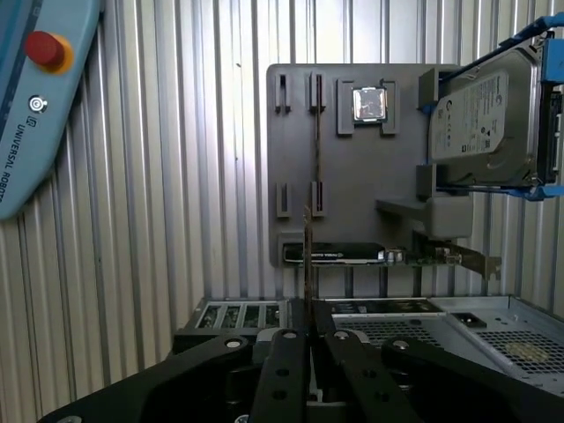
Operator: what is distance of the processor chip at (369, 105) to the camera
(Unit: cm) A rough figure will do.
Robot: About 35 centimetres from the camera.
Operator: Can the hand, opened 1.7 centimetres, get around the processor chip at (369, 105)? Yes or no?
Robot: no
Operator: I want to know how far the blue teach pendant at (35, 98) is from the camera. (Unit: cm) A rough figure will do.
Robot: Depth: 33 centimetres.
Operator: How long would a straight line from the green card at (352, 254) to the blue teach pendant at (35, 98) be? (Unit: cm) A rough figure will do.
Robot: Close to 33 centimetres.
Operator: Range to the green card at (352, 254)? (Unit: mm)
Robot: Its depth is about 308 millimetres.
